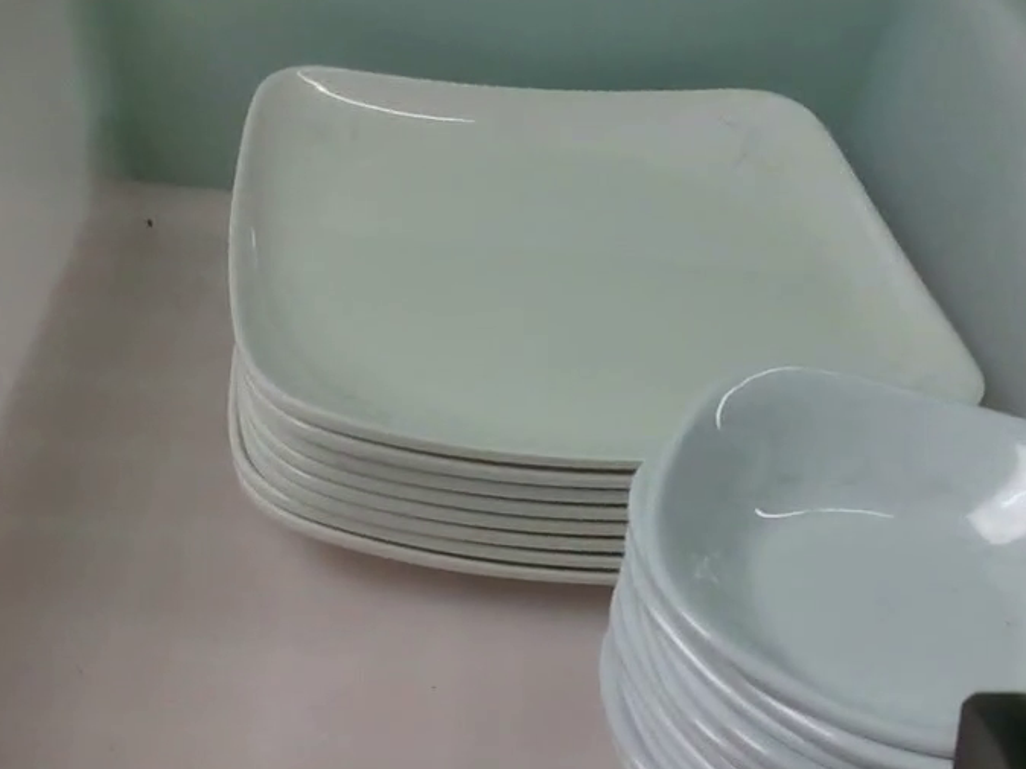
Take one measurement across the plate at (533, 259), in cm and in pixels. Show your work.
Actual size ~ 23.9 cm
Opposite edges: (230, 257), (929, 294)
Size in pixels = sqrt((929 - 230)**2 + (294 - 257)**2) = 700 px
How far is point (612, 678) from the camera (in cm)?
35.6
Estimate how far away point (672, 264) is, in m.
0.531
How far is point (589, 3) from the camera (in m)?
0.574
